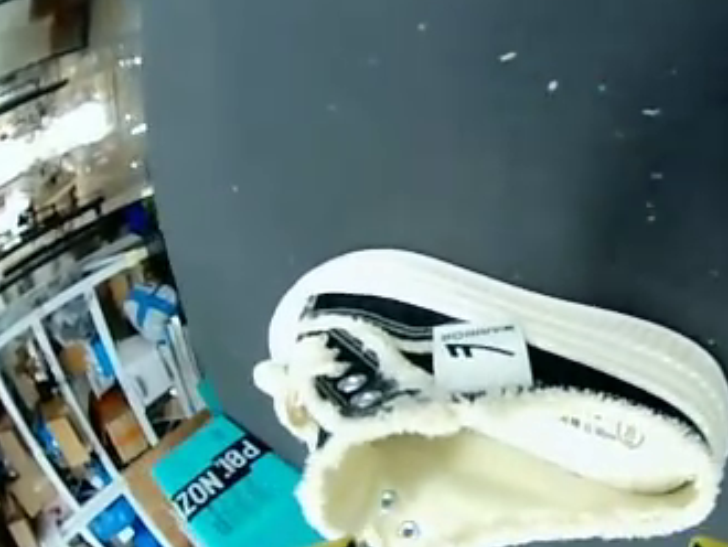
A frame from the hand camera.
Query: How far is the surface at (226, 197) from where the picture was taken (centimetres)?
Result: Roughly 38.4 cm from the viewpoint.
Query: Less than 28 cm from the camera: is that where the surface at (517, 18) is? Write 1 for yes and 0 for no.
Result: 1
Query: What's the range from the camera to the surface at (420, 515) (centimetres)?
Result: Looks like 18.7 cm.
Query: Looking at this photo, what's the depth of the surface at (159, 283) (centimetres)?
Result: Looks like 238.0 cm.
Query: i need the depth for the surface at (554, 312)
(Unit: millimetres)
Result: Roughly 176 mm.
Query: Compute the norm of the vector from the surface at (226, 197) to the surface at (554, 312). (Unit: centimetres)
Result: Somewhere around 29.8 cm.
